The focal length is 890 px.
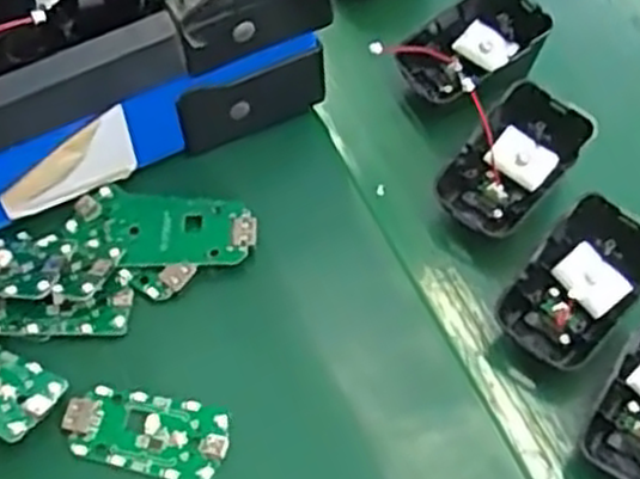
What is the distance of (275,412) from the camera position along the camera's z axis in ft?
1.139

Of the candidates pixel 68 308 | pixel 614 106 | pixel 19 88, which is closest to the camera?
pixel 19 88

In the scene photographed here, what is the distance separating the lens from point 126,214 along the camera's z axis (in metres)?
0.391

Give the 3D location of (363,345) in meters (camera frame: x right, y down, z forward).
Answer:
(0.017, 0.043, 0.363)

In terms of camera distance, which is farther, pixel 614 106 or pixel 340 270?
pixel 614 106

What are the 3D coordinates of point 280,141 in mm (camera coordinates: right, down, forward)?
(-18, -46, 418)

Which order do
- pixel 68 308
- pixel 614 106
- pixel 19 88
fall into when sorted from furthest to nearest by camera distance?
1. pixel 614 106
2. pixel 68 308
3. pixel 19 88

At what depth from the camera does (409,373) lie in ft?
1.180

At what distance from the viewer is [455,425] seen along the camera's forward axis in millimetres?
348

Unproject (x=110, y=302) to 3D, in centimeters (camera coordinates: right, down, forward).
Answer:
(-8.8, 2.7, 37.4)

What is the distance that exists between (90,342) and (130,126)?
9.2 centimetres

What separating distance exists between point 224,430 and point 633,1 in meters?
0.322

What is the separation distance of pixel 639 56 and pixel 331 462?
0.871 feet

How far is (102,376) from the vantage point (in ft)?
1.176

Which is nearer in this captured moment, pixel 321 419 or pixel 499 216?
pixel 321 419

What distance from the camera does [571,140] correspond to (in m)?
0.386

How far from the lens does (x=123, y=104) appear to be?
14.40 inches

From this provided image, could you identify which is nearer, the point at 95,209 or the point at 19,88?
the point at 19,88

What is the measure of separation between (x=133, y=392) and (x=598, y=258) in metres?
0.197

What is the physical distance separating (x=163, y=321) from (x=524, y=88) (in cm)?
18.8

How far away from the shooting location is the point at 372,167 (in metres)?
0.430

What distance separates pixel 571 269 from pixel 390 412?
0.097 metres

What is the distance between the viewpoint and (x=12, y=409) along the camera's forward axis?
0.340 metres
